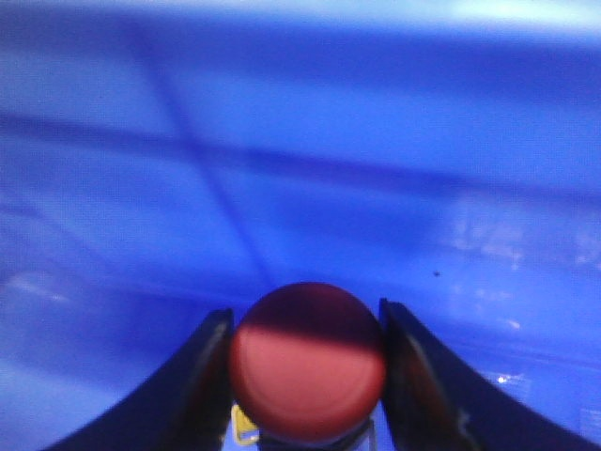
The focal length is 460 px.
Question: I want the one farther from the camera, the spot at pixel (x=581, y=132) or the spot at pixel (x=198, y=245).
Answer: Between the spot at pixel (x=198, y=245) and the spot at pixel (x=581, y=132), the one that lies farther from the camera is the spot at pixel (x=198, y=245).

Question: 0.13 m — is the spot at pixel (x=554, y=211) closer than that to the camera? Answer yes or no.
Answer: Yes.

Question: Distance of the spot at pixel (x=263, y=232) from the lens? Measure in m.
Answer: In this image, the depth of the spot at pixel (x=263, y=232) is roughly 0.117 m.

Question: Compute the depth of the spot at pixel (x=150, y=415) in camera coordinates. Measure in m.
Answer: The depth of the spot at pixel (x=150, y=415) is 0.071 m.

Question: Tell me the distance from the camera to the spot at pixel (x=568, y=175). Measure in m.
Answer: In camera coordinates, the spot at pixel (x=568, y=175) has a depth of 0.072 m.

